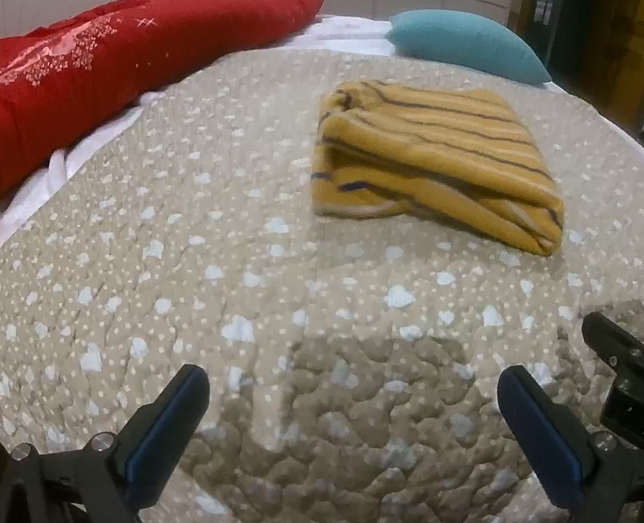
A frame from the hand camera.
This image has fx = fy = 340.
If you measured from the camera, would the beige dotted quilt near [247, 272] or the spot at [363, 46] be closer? The beige dotted quilt near [247, 272].
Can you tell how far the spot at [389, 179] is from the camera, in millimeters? Approx. 240 mm.
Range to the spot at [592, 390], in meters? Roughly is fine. Approx. 0.15 m.
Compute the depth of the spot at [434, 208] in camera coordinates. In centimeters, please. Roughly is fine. Approx. 24 cm.
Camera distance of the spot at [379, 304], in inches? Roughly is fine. Approx. 8 in.
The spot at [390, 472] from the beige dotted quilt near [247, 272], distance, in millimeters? Approx. 143 mm.
